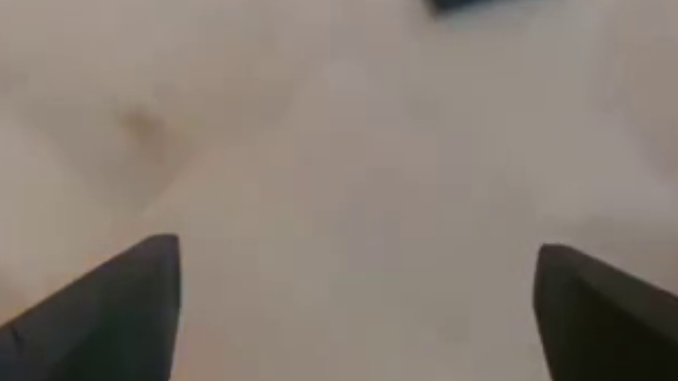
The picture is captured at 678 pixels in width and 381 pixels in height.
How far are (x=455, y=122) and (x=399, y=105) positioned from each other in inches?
0.84

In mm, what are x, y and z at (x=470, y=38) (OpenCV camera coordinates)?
(47, -54, 257)

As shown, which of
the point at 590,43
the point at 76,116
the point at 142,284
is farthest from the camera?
the point at 590,43

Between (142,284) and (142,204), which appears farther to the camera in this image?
(142,204)

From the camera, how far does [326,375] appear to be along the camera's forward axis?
270 millimetres

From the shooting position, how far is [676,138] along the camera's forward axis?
274 millimetres

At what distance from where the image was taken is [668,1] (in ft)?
0.868

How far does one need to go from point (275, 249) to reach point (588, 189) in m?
0.117

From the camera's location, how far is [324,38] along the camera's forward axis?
9.84 inches

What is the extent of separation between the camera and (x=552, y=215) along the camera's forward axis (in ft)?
0.893

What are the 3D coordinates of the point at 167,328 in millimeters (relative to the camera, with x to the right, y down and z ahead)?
(-24, 19, 99)

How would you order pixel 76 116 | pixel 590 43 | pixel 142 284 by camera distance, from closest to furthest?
pixel 142 284
pixel 76 116
pixel 590 43

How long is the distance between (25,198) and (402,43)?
0.142 meters

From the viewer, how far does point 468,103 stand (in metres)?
0.261

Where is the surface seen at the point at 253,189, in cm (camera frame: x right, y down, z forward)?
(-3.1, -0.1, 25.5)

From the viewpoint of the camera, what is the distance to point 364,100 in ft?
0.838

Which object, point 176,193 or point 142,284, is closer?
point 142,284

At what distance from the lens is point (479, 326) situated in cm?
27.5

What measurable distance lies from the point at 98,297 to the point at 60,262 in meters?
0.184

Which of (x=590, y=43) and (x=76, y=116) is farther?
(x=590, y=43)

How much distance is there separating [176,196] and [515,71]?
12.9 cm

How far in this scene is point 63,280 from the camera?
25.1 cm

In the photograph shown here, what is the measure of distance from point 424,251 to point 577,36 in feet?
0.313
